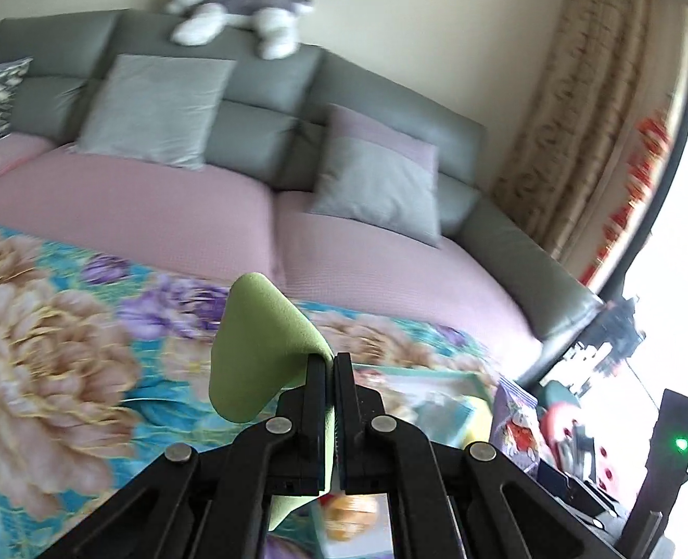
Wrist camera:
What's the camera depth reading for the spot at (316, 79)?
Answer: 95.3 cm.
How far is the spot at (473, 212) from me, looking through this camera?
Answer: 119.9 cm.
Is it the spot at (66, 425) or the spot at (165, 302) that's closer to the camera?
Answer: The spot at (66, 425).
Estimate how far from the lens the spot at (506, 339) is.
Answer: 74.9 cm.
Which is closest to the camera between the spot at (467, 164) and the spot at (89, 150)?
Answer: The spot at (89, 150).
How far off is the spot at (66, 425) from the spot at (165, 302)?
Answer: 21.0 cm.
